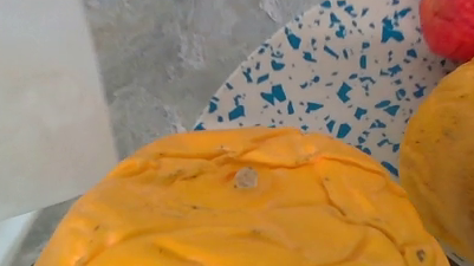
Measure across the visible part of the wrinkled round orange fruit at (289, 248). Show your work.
True span ≈ 6.3 cm
Opposite edges: (45, 248), (440, 248)
Span in the image = 440 - 45 = 395 px
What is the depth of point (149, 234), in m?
0.067
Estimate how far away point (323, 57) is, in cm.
18.6
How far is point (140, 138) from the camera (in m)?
0.195
